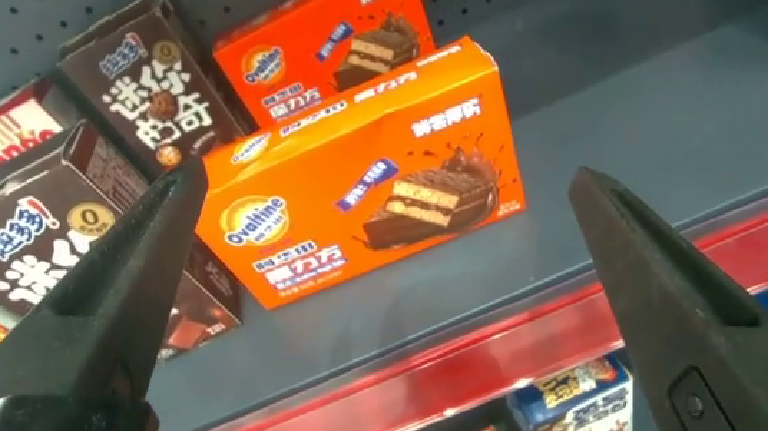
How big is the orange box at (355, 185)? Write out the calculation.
True size ≈ 17.1 cm
Endpoints: (213, 249), (507, 117)
Apparent size = √((507 − 213)² + (249 − 117)²) = 322 px
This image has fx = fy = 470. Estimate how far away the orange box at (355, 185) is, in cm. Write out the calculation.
Distance from the camera = focal length × true size / apparent size = 470 × 17.1 / 322 = 25.0 cm
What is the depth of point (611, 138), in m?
0.295
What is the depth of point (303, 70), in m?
0.402
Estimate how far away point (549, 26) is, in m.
0.401
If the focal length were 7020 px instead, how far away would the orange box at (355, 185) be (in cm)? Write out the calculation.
Distance from the camera = focal length × true size / apparent size = 7020 × 17.1 / 322 = 372.8 cm
